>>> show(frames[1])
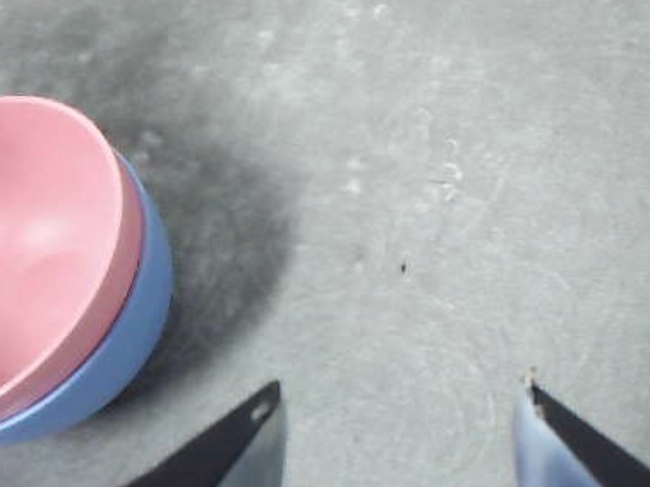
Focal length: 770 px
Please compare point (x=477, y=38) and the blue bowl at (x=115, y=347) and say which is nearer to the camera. blue bowl at (x=115, y=347)
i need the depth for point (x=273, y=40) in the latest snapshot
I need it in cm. 46.2
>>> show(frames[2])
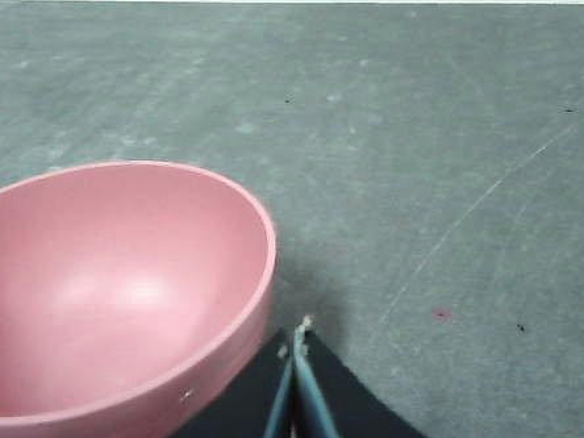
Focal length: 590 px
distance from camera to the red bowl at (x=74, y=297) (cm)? 27.2
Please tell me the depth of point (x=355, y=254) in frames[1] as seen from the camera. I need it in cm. 38.2
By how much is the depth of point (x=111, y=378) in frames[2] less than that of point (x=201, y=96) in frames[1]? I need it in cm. 20.5
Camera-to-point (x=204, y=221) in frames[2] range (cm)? 26.3
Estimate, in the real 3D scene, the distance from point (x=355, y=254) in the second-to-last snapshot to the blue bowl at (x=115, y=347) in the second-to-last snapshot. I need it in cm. 12.7
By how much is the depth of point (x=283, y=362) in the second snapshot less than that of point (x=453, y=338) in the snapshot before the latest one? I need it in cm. 23.8
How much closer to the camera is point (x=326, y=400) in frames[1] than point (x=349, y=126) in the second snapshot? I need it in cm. 11.6
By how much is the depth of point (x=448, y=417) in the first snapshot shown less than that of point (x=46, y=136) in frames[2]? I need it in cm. 14.6
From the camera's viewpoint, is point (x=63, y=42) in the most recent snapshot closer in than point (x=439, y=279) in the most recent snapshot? no
